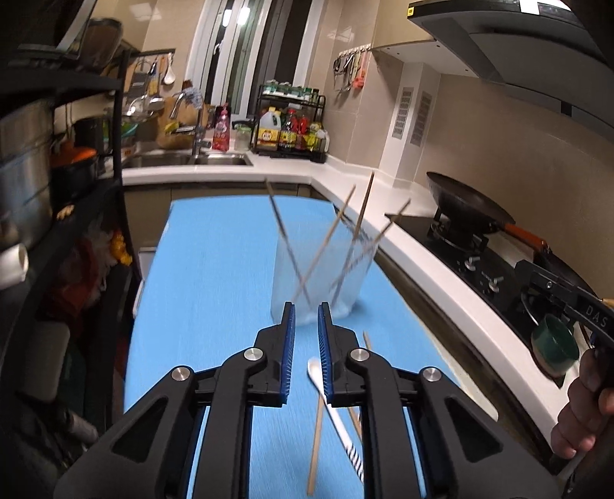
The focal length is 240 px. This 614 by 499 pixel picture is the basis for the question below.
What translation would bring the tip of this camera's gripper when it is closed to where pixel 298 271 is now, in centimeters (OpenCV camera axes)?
(-1.2, -0.5, 19.2)

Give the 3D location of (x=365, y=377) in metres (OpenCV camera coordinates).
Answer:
(0.019, 0.043, 0.069)

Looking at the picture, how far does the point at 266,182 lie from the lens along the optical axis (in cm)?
94.0

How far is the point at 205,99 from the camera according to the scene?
117.1 centimetres

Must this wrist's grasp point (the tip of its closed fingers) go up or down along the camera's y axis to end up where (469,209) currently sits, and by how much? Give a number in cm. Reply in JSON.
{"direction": "up", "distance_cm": 14.4}

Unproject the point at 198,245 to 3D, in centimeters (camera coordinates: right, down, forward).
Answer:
(-24.9, -1.1, 50.0)

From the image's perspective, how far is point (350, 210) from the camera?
29.32 inches

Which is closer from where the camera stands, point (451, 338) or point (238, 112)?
point (451, 338)

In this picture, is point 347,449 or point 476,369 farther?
point 476,369

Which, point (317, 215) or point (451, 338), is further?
point (317, 215)

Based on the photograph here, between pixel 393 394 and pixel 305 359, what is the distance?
0.283m

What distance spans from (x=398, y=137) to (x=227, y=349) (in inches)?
47.40

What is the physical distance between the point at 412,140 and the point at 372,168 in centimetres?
27.9

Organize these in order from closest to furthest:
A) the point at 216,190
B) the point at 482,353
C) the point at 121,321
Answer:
1. the point at 482,353
2. the point at 121,321
3. the point at 216,190

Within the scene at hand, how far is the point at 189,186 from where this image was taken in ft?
2.711

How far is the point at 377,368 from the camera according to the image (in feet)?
0.230

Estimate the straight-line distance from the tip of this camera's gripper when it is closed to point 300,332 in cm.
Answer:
24.8

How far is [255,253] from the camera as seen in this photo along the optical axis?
20.32 inches

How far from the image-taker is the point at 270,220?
25.87 inches

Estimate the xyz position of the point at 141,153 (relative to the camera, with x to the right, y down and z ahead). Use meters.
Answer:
(-0.969, -0.564, 1.044)

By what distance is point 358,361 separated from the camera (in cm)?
7.5

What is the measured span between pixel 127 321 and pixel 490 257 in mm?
1376

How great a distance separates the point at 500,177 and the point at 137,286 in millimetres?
1661

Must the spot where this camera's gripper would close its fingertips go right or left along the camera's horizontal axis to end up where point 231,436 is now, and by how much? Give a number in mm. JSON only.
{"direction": "left", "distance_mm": 19}

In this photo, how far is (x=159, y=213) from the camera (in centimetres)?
83.1

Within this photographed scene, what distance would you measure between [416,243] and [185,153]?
123.1 centimetres

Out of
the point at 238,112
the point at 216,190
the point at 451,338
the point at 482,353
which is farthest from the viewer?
the point at 238,112
